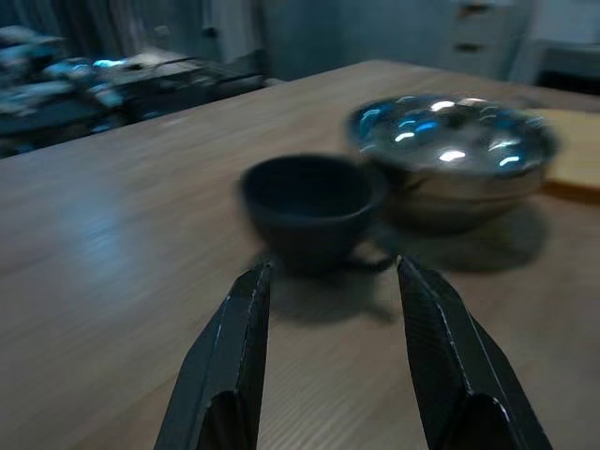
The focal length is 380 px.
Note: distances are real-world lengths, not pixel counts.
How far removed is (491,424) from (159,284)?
0.783 ft

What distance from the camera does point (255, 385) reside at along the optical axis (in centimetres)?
7.6

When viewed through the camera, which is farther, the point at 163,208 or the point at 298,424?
the point at 163,208

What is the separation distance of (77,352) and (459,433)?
0.715 ft

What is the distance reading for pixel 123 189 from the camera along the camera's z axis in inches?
14.77

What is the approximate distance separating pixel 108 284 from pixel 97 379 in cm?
7.9

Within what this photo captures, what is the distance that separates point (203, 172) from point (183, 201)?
5.8cm

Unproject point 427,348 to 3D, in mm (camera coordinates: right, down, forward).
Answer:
(26, 26, 79)

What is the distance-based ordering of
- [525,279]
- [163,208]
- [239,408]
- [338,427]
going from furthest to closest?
1. [163,208]
2. [525,279]
3. [338,427]
4. [239,408]

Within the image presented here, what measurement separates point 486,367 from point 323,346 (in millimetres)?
155

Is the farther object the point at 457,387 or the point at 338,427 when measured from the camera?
the point at 338,427

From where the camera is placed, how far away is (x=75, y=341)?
0.223 m

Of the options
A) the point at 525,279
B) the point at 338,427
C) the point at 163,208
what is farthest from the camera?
the point at 163,208

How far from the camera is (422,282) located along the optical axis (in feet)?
0.296

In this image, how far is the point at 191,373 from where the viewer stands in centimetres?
6.8

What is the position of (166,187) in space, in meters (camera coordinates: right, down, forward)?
(-0.135, -0.037, 0.377)

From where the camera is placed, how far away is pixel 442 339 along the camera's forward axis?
0.074 metres

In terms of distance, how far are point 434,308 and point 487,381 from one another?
1.8 cm

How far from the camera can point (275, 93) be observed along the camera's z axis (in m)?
0.672

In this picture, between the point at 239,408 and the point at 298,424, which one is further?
the point at 298,424

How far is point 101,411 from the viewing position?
18.7cm

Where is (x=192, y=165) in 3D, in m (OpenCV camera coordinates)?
(-0.121, -0.065, 0.417)

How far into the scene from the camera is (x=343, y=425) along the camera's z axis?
0.574 feet
